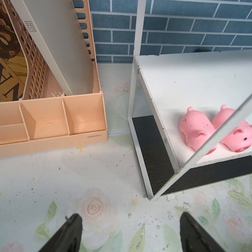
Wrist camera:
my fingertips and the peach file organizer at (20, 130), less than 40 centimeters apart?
Yep
